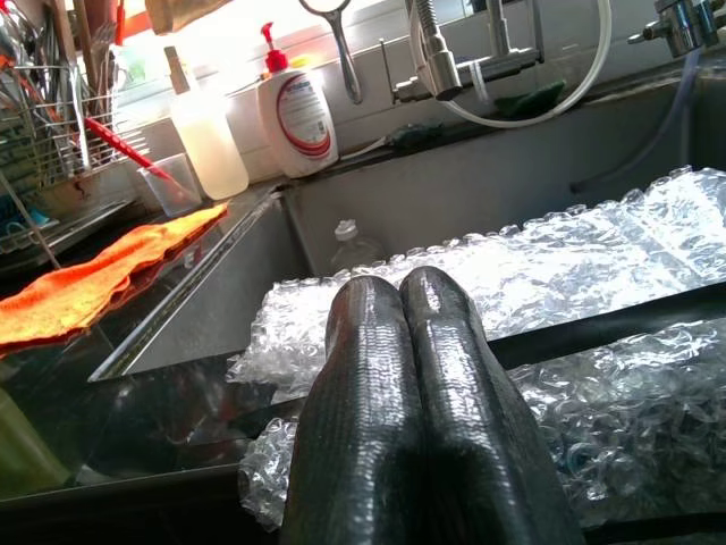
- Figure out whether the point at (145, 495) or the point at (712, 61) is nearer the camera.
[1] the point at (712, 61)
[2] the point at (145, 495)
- [2]
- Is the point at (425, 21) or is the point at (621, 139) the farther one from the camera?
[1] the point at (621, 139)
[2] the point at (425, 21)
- [1]
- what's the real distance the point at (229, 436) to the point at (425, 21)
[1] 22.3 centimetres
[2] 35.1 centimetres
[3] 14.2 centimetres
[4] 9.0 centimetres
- [2]
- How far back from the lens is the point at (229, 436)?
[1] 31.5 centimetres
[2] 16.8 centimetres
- [2]
